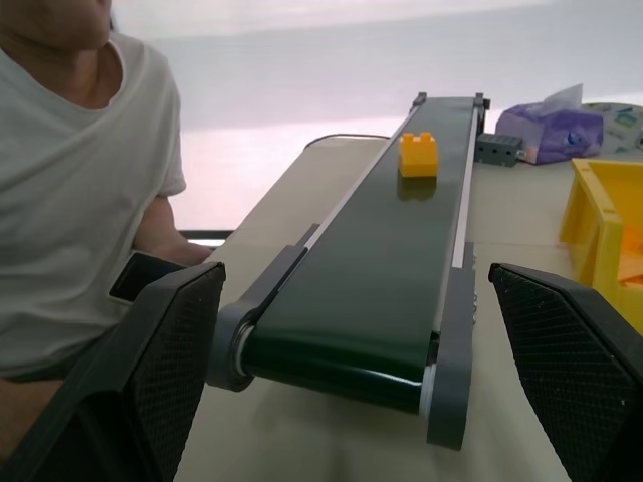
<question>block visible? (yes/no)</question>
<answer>yes</answer>
